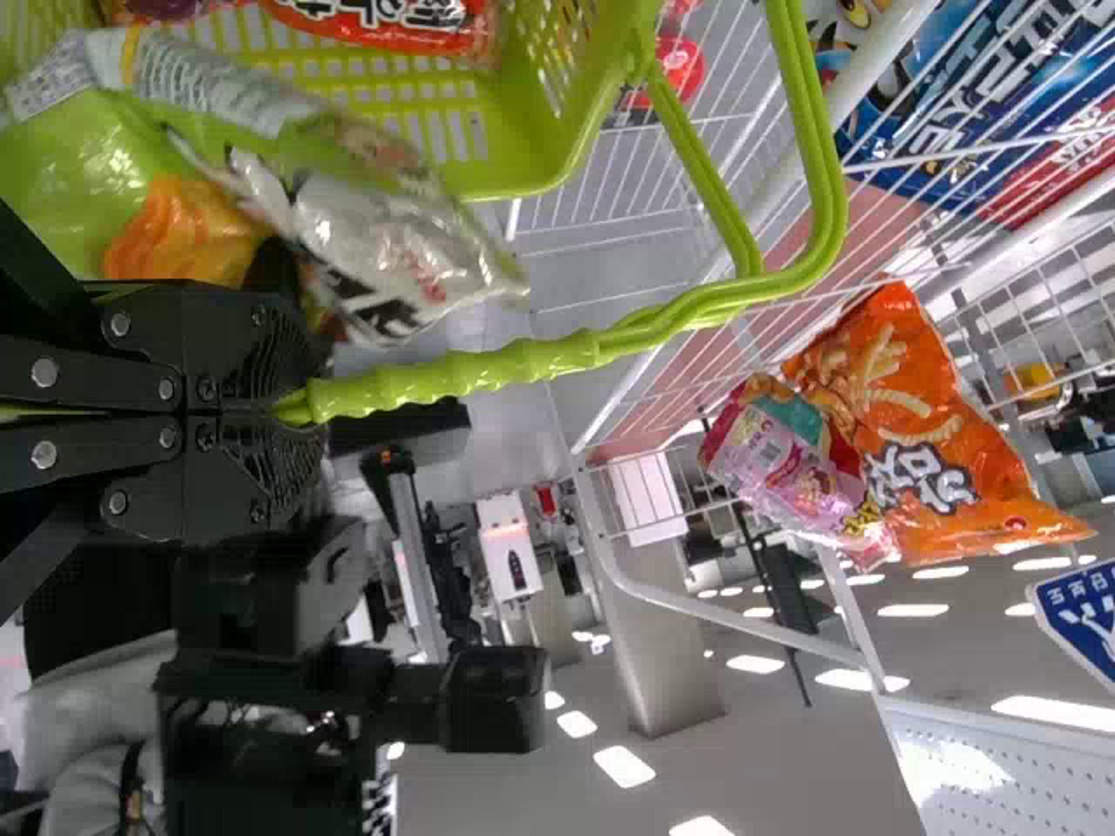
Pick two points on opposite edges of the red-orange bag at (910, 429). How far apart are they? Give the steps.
True span ~ 20.7 cm
Opposite edges: (834, 328), (1002, 550)
Span in pixels = sqrt((1002 - 834)**2 + (550 - 328)**2) = 278 px
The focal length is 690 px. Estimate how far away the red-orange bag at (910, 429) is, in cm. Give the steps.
Depth = focal length * true span / span in pixels = 690 * 20.7 / 278 = 51.4 cm
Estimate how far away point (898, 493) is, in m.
0.55
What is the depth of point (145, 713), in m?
1.39
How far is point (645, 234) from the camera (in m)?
0.90
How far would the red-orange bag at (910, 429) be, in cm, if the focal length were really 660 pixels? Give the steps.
Depth = focal length * true span / span in pixels = 660 * 20.7 / 278 = 49.1 cm
